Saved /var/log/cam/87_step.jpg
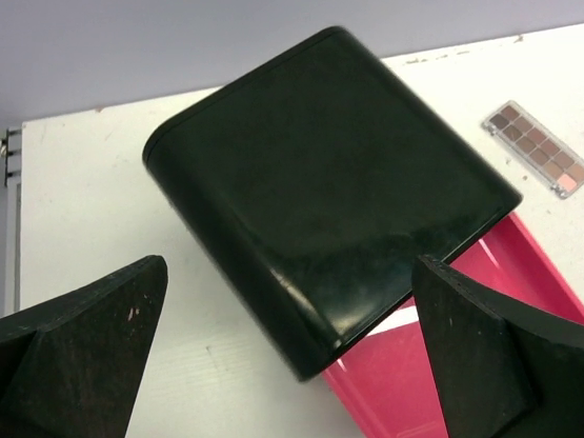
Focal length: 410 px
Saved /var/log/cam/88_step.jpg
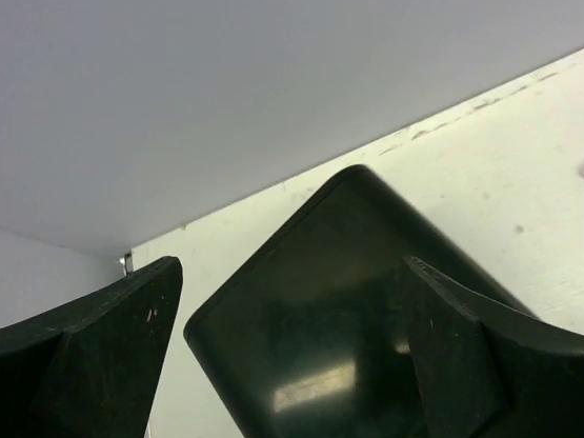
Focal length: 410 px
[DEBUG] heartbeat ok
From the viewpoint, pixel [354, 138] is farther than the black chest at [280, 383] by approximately 0.217 metres.
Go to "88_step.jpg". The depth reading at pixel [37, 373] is 0.072 metres.
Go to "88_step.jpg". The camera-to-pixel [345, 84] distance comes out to 0.396 metres.
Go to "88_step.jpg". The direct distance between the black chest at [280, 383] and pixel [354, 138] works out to 0.304 metres.
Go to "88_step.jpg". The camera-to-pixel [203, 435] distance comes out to 0.463 metres.
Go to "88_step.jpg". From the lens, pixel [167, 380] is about 0.501 metres away.
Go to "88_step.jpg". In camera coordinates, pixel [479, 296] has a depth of 0.100 metres.
